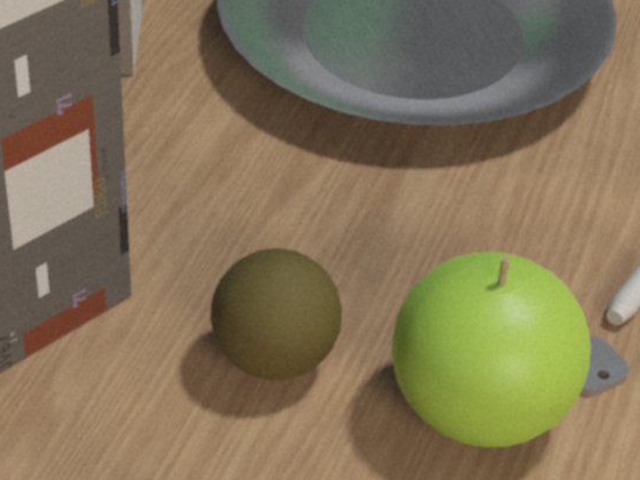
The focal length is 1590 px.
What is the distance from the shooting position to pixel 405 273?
56.5 cm

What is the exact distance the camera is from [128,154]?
60.6cm

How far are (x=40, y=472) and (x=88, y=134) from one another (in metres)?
0.11

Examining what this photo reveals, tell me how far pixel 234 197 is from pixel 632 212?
148mm

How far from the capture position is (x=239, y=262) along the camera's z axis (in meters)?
0.51

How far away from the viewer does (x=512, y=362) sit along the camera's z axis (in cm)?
47.0

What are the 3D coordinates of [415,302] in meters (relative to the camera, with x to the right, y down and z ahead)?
(0.029, 0.019, 0.489)

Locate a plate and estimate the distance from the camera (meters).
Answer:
(416, 11), 0.679 meters

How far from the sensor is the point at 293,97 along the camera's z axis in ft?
2.09

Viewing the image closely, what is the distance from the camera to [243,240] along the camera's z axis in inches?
22.59

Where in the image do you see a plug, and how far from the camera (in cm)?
(638, 287), 55.2 cm

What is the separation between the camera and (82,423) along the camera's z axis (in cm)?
50.7

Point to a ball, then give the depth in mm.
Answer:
[275, 313], 496 mm

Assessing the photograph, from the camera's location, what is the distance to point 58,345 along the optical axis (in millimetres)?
532

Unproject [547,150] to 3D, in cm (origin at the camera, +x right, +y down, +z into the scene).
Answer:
(8.8, -3.5, 61.9)
